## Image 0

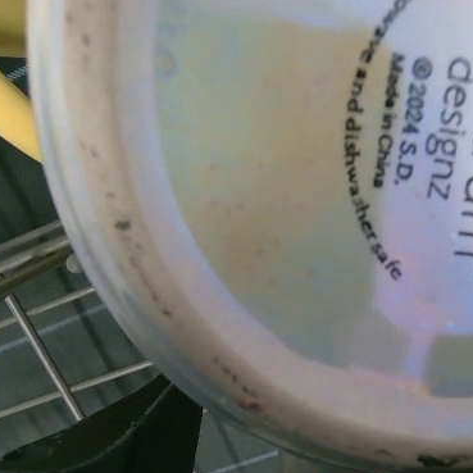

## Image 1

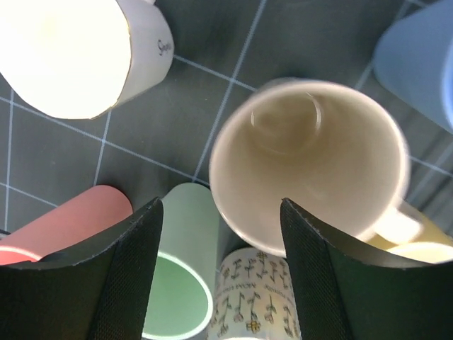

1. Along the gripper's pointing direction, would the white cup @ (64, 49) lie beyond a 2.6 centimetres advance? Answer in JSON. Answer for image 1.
{"value": true}
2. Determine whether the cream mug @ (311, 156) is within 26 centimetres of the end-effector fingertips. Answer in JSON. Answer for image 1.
{"value": true}
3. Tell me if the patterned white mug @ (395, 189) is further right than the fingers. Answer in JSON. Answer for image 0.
{"value": true}
